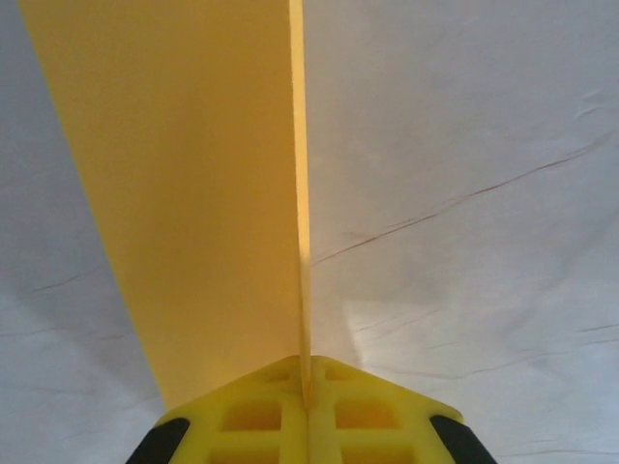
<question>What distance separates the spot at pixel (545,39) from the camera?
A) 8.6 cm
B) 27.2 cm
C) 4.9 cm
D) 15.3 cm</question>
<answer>A</answer>
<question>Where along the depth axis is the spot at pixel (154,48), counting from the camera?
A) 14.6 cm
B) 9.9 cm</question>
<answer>B</answer>
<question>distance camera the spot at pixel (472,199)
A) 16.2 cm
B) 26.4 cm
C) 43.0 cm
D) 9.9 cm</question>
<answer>D</answer>
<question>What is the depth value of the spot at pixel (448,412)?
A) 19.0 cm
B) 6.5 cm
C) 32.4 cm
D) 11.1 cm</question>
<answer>B</answer>
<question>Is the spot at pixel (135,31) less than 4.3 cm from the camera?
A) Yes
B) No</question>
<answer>B</answer>
